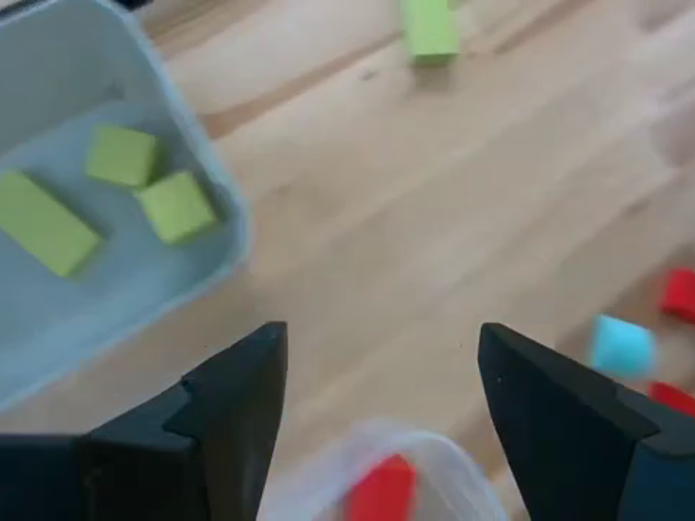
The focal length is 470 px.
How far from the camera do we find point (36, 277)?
0.254 m

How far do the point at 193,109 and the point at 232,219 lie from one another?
7.1cm

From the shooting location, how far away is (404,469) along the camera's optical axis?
26.0cm

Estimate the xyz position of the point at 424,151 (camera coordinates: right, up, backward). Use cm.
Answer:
(4.9, 7.0, -30.0)

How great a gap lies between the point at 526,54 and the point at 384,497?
297 millimetres

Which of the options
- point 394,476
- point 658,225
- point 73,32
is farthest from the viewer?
point 658,225

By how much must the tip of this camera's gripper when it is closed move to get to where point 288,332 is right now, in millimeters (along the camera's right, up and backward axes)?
(-45, -22, -165)

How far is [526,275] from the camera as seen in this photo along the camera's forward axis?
0.301 meters

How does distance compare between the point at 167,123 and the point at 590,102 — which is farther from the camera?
the point at 590,102

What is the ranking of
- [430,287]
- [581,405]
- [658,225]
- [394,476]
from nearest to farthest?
[581,405], [394,476], [430,287], [658,225]

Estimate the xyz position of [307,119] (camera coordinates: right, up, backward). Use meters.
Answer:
(-0.025, 0.087, -0.290)

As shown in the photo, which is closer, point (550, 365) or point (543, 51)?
point (550, 365)

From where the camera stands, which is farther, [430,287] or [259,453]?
[430,287]

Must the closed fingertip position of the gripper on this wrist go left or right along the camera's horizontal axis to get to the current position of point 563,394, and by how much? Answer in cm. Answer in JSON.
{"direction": "right", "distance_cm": 2.4}

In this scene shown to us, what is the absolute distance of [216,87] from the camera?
0.284m

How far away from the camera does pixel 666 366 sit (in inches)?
12.20

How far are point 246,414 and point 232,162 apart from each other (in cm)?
22.9

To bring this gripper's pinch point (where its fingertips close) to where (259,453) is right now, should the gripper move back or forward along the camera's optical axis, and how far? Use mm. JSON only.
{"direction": "back", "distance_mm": 27}

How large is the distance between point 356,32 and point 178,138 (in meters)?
0.132

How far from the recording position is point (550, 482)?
7.9 centimetres

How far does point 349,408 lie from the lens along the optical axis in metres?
0.275

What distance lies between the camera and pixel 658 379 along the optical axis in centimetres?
30.8

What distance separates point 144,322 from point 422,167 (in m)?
0.190

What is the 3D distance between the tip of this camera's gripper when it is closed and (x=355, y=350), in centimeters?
17.4

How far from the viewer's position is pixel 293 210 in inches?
11.13

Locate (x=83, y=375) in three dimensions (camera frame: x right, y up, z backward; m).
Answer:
(-0.145, -0.063, -0.255)

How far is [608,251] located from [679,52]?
162mm
